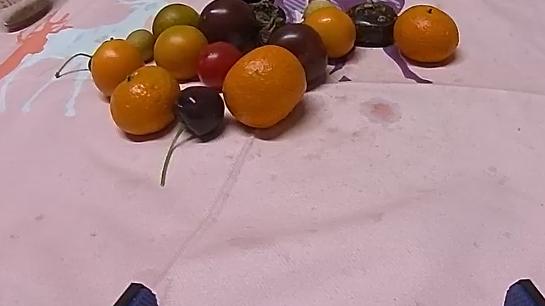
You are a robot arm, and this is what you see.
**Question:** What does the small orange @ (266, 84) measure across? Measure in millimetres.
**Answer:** 44 mm.

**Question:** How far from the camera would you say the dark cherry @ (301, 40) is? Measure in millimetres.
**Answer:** 244 mm.

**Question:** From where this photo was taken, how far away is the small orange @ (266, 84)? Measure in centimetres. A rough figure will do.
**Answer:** 21 cm.

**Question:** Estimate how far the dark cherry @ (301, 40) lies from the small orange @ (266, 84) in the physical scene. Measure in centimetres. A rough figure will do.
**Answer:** 5 cm.

